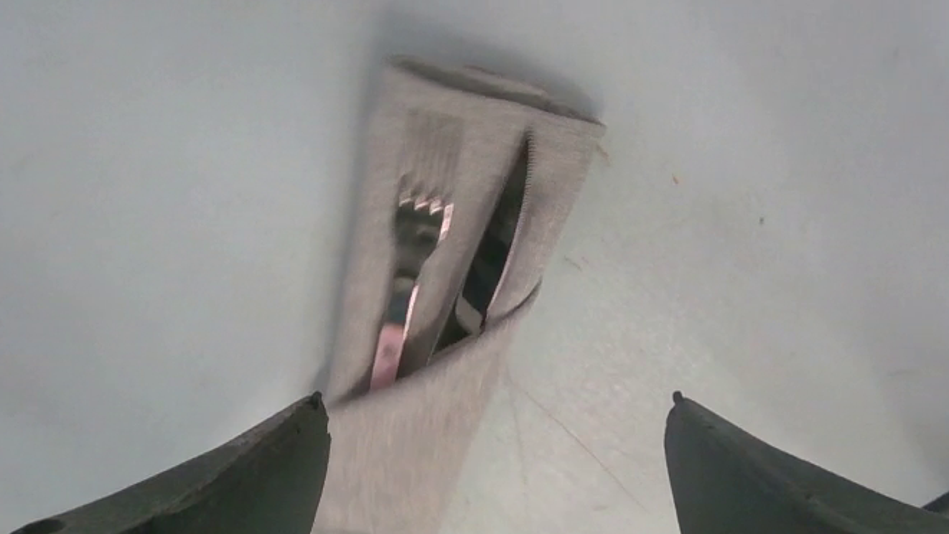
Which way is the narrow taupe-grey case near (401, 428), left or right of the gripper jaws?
With the gripper as reference, the narrow taupe-grey case near (401, 428) sits to the left.

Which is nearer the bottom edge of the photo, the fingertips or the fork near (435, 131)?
The fingertips are nearer the bottom of the photo than the fork near (435, 131).

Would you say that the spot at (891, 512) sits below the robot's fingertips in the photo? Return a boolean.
True.

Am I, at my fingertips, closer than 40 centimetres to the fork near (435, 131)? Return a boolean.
True

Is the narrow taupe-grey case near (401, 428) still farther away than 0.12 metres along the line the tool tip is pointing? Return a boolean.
False

